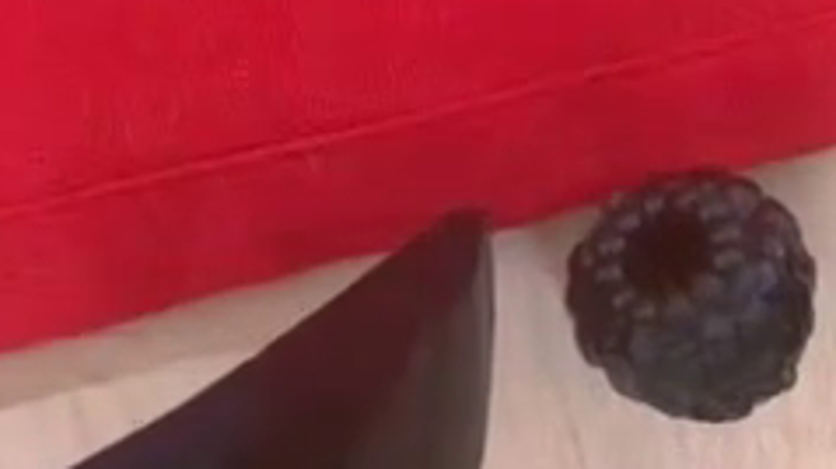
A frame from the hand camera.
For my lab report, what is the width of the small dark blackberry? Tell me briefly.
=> The estimated width of the small dark blackberry is 22mm.
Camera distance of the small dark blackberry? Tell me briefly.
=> The small dark blackberry lies at roughly 102mm from the camera.
